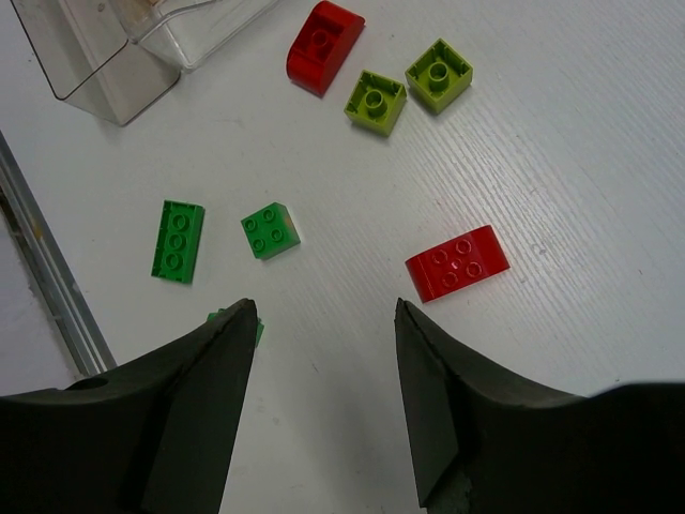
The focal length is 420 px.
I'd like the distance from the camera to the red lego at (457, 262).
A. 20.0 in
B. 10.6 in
B
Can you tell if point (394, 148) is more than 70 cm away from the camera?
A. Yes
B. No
B
